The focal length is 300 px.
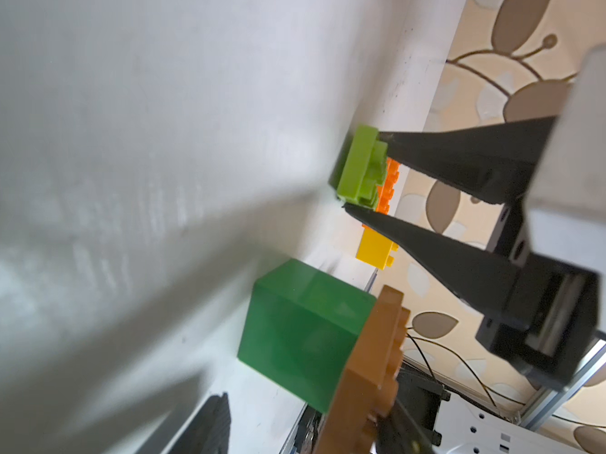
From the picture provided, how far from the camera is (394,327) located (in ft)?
0.320

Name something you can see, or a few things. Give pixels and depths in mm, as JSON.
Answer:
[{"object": "brown brick", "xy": [365, 382], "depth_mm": 72}, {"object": "dark green brick", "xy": [303, 332], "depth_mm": 99}]

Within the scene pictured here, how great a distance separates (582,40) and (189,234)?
0.596 m

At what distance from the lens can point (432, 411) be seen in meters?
0.365

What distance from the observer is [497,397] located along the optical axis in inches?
26.62

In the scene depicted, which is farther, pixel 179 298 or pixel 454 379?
pixel 454 379

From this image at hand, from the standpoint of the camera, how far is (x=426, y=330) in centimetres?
69.3

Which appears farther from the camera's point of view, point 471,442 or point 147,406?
point 471,442

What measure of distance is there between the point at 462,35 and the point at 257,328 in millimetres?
552

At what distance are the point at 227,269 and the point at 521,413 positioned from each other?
0.857 m

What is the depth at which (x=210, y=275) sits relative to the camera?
3.04 inches

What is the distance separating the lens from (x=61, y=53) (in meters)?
0.035

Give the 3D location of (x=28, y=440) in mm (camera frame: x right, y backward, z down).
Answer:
(-43, -47, 32)

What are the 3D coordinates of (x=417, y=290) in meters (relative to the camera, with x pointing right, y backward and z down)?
(0.255, -0.667, 0.133)

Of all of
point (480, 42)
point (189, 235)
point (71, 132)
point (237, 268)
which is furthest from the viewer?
point (480, 42)

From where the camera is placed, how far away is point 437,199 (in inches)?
22.89

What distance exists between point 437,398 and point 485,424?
0.175 ft

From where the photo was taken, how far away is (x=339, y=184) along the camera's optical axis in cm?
15.1
